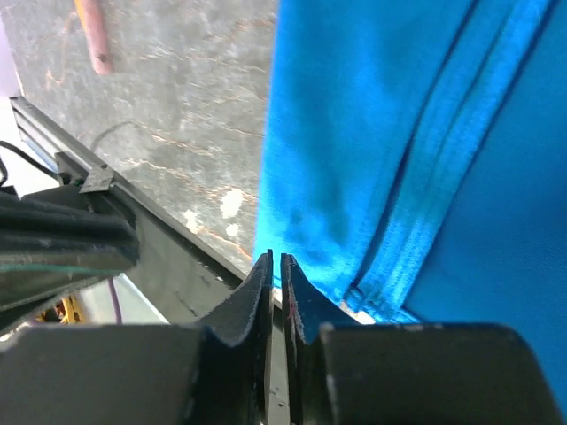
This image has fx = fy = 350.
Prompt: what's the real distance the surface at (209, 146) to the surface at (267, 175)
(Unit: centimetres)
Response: About 7.9 centimetres.

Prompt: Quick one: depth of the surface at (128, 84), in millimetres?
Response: About 269 millimetres.

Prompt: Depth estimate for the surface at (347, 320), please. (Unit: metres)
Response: About 0.081 metres.

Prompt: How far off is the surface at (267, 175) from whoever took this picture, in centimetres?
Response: About 15.9 centimetres.

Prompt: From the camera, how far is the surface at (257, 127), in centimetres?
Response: About 18.6 centimetres.

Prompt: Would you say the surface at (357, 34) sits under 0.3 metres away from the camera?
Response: Yes.

